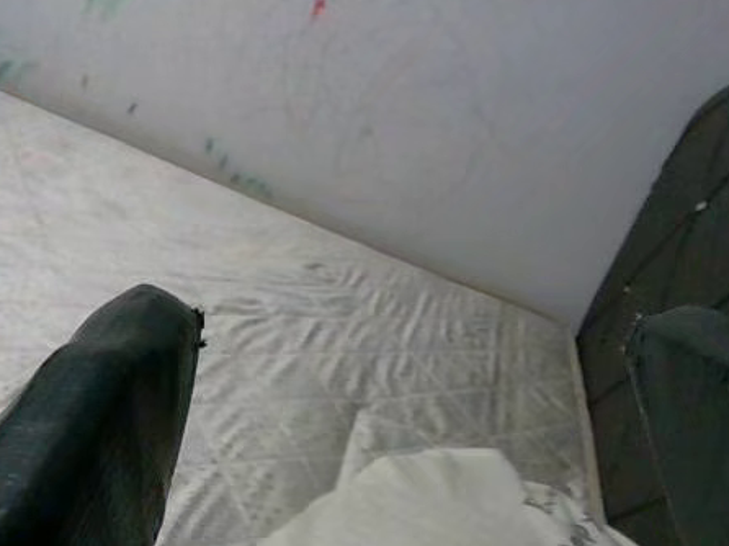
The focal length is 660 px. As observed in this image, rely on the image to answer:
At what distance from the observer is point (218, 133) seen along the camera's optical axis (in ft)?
4.304

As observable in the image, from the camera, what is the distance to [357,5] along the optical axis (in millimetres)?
1178

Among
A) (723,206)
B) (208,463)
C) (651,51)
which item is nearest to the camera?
(208,463)

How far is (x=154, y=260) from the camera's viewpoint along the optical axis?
0.955 m

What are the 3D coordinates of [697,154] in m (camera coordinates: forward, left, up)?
(0.967, -0.478, 0.170)

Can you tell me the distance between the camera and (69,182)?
42.93 inches

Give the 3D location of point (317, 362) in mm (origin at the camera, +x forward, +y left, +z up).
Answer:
(860, 61, -116)

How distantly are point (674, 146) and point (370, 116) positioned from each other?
0.518m

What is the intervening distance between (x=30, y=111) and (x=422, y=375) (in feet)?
3.125

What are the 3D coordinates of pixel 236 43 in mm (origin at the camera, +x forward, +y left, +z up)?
(1252, 239, 426)

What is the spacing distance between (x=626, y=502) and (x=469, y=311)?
47.3 centimetres

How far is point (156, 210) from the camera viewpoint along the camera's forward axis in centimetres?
110.3

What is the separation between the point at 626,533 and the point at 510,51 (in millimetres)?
781

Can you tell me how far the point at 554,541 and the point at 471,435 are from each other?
1.158ft

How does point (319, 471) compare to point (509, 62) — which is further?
point (509, 62)

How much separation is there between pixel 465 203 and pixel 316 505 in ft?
2.629

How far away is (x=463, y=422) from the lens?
84.5 centimetres

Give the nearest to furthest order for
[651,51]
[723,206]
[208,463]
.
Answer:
[208,463] < [723,206] < [651,51]

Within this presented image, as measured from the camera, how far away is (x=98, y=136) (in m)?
1.324

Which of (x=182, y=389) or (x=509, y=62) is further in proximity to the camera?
(x=509, y=62)

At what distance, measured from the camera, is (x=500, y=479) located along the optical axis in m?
0.551

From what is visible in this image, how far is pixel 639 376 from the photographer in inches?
4.05

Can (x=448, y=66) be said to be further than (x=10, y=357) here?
Yes
